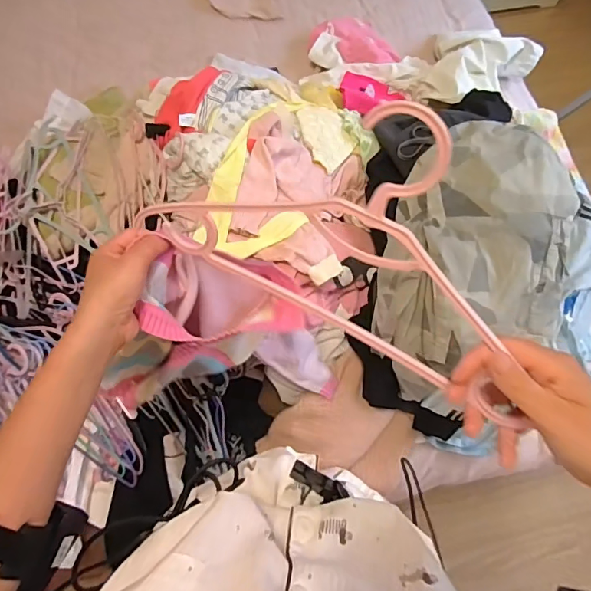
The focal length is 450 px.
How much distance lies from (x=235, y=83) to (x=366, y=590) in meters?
0.818

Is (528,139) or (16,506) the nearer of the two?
(16,506)

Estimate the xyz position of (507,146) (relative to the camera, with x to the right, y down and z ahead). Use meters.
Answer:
(0.364, -0.260, 0.748)

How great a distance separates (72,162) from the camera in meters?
0.916

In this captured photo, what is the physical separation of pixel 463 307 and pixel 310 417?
519 millimetres

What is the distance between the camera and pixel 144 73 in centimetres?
120.0

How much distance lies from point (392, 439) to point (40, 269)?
757 mm

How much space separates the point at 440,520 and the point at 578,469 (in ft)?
3.727

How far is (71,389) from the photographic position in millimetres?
389

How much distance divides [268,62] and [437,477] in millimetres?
1122

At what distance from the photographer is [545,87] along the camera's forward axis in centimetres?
212.1

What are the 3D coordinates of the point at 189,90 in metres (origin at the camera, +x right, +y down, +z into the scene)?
(-0.202, -0.392, 0.811)

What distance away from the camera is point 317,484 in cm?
44.2

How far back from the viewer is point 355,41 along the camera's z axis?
44.07 inches

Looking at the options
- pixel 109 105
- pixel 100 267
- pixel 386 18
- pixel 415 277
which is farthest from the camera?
pixel 386 18

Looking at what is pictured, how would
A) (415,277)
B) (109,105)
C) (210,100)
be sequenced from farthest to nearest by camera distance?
(109,105) > (210,100) > (415,277)

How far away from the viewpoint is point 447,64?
3.371 feet

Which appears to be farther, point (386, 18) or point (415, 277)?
point (386, 18)

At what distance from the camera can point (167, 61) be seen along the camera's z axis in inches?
47.40

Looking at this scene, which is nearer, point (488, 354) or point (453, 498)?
point (488, 354)

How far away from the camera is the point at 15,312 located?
3.015ft

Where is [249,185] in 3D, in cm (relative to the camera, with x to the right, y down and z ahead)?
(-7.9, -19.0, 74.3)

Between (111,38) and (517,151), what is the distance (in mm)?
1119
